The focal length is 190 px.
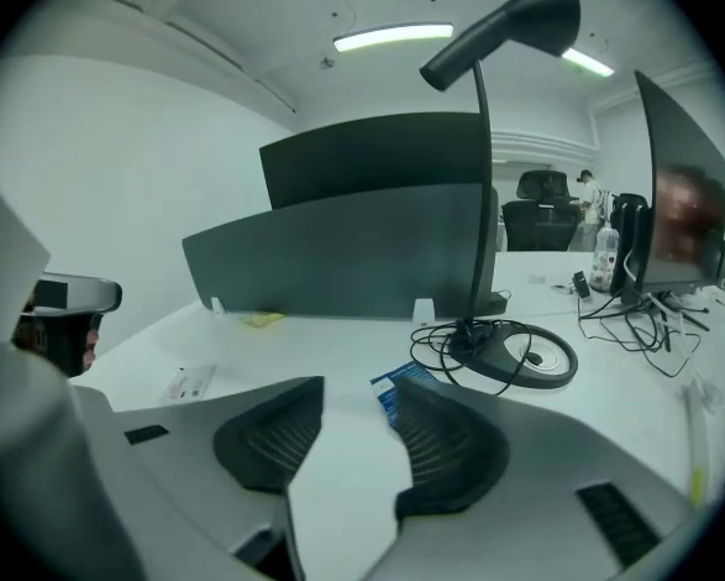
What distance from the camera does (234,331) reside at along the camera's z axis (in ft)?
1.307

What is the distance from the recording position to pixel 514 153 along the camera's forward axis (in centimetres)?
196.1

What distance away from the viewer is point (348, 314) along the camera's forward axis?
0.394 metres

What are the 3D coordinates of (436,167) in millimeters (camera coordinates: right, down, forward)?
(183, -300, 387)

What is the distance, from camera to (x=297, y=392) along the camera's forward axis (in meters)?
0.079

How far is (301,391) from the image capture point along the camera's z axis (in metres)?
0.082

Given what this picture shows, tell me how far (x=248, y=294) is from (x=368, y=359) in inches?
13.97

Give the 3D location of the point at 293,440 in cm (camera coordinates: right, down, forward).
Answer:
(-3.2, 7.1, 7.1)

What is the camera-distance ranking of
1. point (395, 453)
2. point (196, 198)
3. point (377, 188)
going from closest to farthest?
point (395, 453) < point (377, 188) < point (196, 198)

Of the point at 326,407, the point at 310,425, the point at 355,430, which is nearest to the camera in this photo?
the point at 310,425

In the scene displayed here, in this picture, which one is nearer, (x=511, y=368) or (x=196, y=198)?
(x=511, y=368)

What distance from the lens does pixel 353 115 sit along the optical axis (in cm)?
235.3

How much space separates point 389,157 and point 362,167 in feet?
0.234

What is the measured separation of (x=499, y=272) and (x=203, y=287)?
0.983m

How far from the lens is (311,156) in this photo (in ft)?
1.356

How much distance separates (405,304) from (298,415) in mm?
301

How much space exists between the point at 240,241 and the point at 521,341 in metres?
0.607

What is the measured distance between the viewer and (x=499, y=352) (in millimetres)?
232

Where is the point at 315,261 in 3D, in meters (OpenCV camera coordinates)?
(-0.093, -0.057, 0.358)

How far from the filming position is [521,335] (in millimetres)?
273

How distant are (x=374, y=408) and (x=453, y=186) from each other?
13.19 inches

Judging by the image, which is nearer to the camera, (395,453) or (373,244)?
(395,453)

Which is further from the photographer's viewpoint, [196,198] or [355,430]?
[196,198]
